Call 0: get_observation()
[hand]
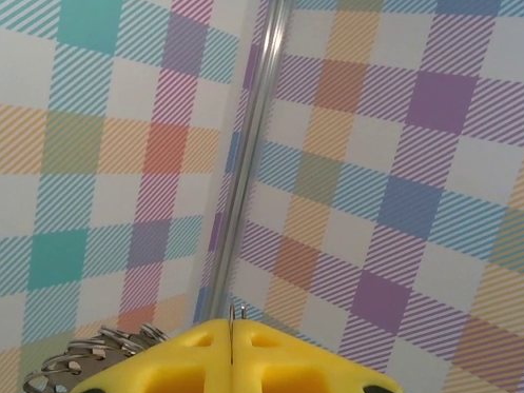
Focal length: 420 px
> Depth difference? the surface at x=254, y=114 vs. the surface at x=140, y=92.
21.9 cm.
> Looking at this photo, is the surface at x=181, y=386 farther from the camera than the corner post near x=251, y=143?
No.
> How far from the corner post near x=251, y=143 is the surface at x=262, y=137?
2.8 cm.
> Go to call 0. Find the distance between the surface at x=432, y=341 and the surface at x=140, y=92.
62.0 cm.
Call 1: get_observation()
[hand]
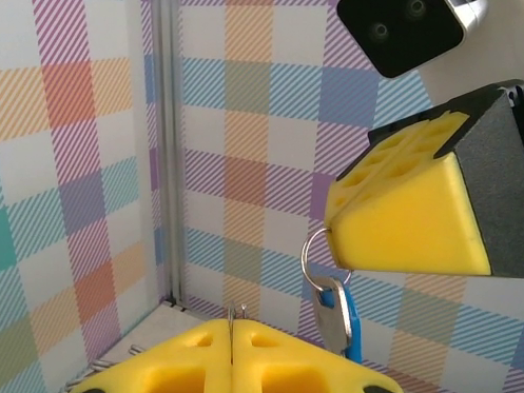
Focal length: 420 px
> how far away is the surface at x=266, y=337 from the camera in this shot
8.3 cm.
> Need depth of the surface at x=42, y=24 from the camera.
52.3 cm.
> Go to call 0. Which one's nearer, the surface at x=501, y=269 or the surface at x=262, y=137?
The surface at x=501, y=269.
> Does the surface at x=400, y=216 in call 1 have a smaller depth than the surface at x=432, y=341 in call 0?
Yes.
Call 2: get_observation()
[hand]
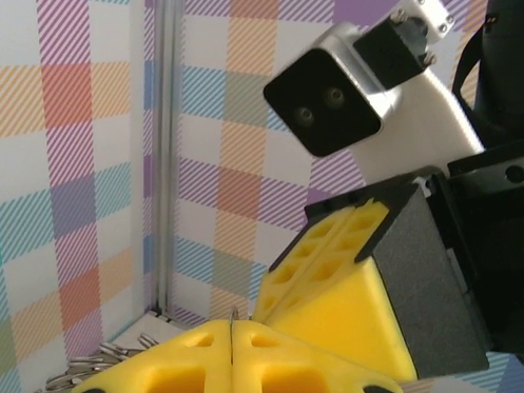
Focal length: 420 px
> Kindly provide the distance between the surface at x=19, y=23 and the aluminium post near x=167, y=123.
32.1 cm.
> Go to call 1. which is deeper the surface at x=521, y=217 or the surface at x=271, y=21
The surface at x=271, y=21.
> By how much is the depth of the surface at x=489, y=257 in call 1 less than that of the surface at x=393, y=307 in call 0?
61.9 cm.
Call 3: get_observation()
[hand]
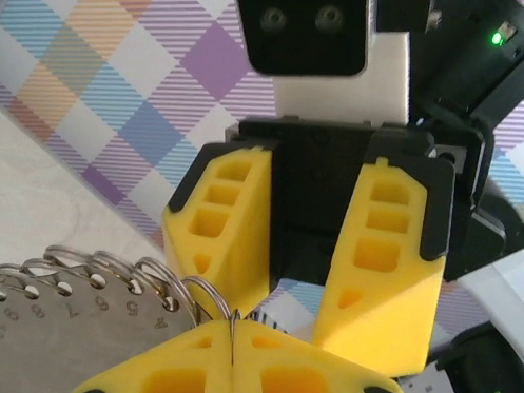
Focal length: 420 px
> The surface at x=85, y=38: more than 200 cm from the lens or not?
No.
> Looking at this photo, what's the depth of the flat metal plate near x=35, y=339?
11.5 cm.
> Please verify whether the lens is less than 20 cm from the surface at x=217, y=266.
Yes.
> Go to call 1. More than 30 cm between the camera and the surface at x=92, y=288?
Yes.
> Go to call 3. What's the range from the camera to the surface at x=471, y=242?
24.0 cm.
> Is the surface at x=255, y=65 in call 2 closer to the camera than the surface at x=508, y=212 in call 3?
No.
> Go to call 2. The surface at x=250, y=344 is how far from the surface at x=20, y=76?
55.3 cm.
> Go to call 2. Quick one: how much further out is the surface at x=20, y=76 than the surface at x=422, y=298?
37.8 cm.
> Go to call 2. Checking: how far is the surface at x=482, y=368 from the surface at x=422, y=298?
3.2 cm.
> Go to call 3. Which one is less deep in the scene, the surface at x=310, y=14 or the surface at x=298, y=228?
The surface at x=310, y=14.
